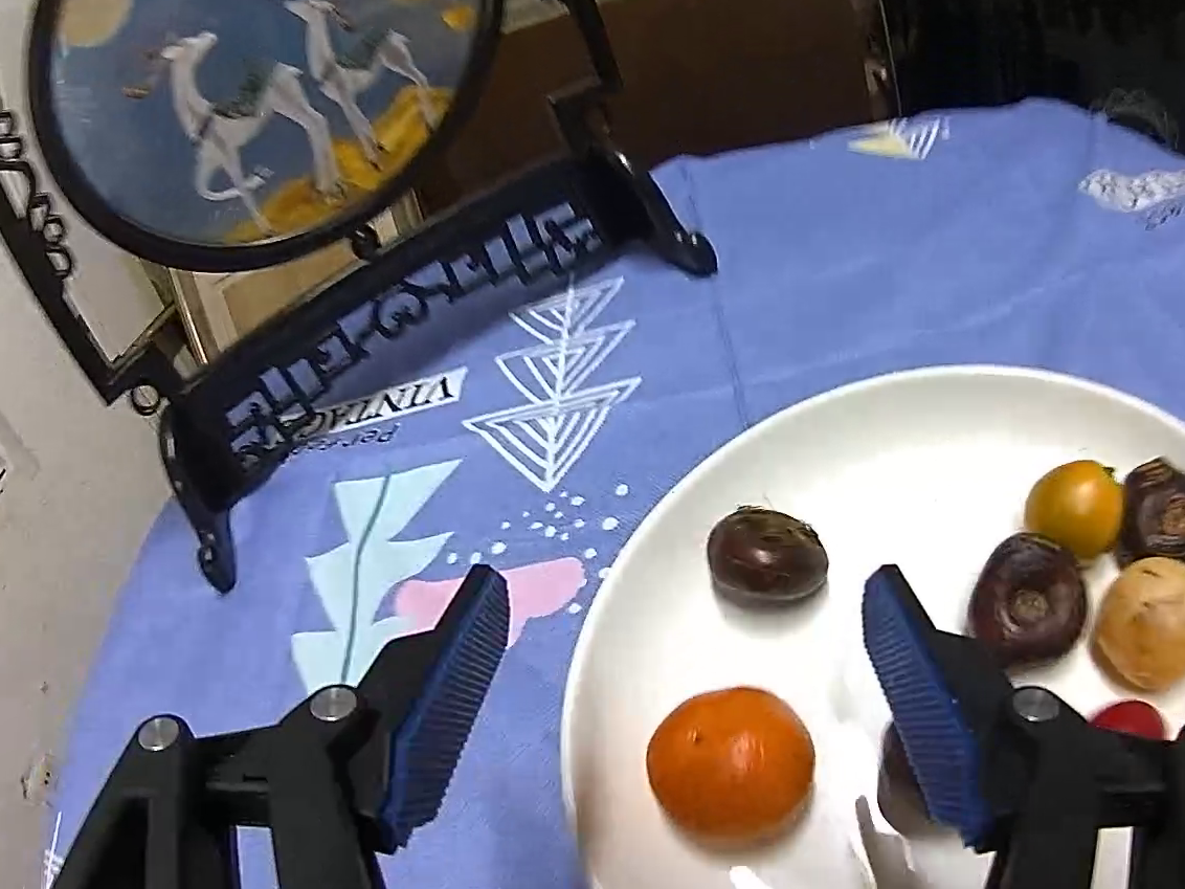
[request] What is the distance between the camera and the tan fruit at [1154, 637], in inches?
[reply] 6 in
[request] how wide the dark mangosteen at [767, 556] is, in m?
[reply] 0.04 m
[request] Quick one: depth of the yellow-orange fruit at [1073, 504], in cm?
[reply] 18 cm
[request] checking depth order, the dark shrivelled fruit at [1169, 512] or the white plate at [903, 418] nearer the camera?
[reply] the dark shrivelled fruit
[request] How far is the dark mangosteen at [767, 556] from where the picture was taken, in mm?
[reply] 208 mm
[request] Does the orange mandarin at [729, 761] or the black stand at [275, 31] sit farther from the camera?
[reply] the black stand
